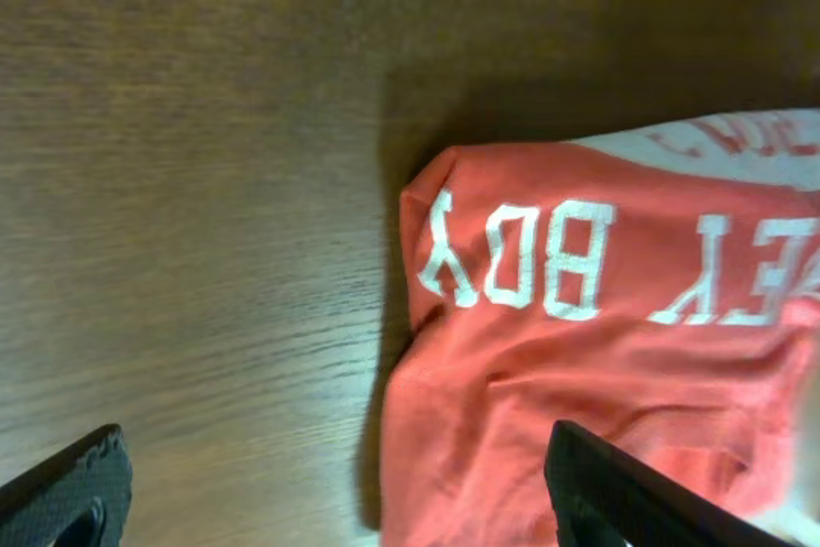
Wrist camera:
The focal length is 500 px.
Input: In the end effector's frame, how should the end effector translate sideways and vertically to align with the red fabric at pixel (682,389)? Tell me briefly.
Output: You'd move 14.3 cm to the right and 6.1 cm down.
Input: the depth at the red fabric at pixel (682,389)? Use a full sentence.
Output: The distance between the lens and the red fabric at pixel (682,389) is 20.3 cm.
